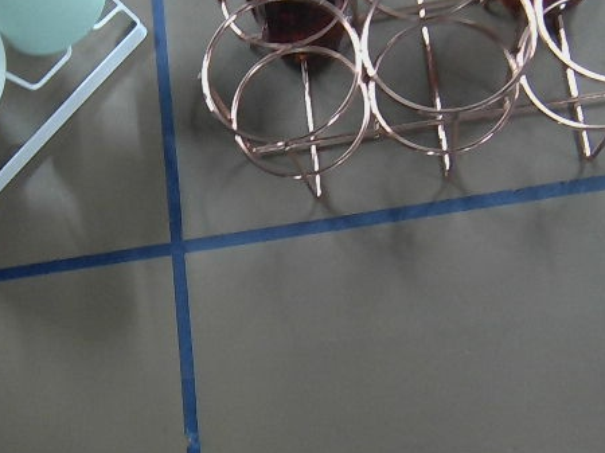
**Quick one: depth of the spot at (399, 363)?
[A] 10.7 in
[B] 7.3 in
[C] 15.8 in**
[C]

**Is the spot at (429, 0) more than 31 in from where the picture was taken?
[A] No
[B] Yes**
[A]

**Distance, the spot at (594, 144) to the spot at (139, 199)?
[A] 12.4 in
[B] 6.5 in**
[A]

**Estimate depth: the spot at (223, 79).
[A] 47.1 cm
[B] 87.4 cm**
[A]

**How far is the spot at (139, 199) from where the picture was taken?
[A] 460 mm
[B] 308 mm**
[A]

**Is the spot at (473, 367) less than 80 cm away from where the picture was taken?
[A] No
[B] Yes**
[B]

